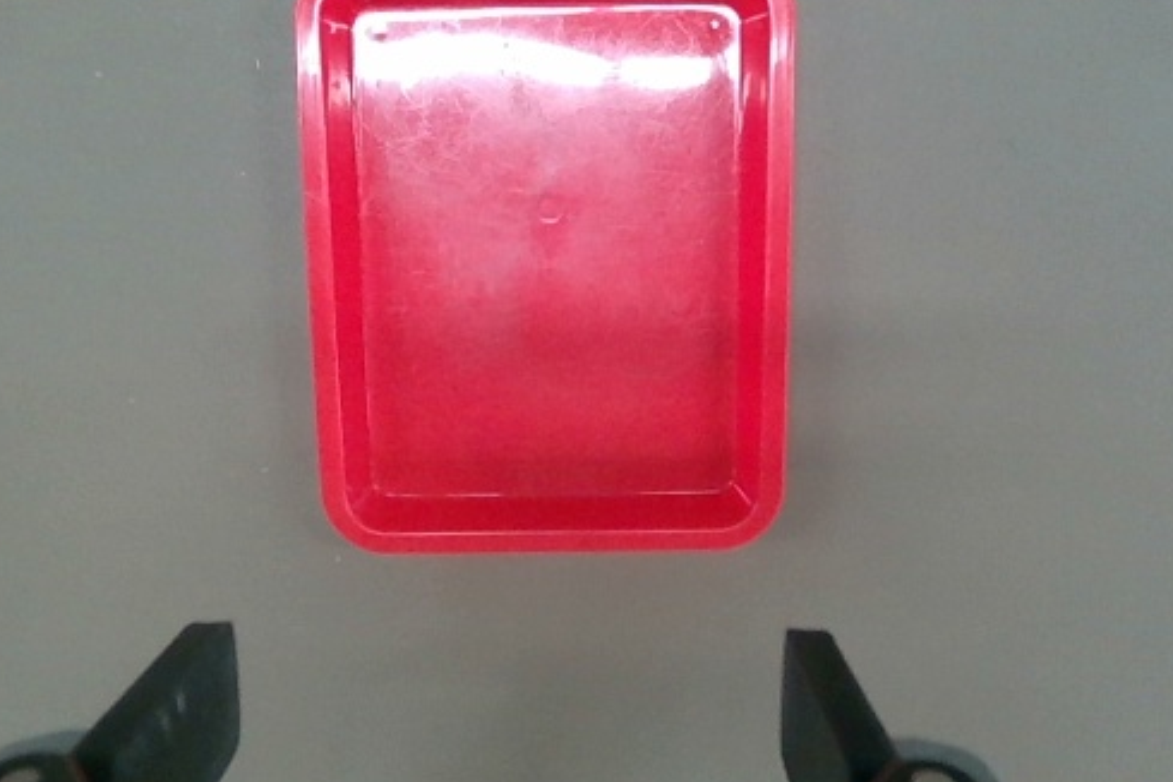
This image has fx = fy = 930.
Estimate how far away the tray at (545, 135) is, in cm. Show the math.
Actual size ≈ 26.5 cm
Edges: (310, 249), (787, 249)
Size in pixels = 787 - 310 = 477 px
Distance = focal length * actual size / size in pixels = 930 * 26.5 / 477 = 51.7 cm
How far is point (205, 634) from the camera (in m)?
0.139
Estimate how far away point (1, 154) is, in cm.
53.4
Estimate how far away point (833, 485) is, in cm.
56.2
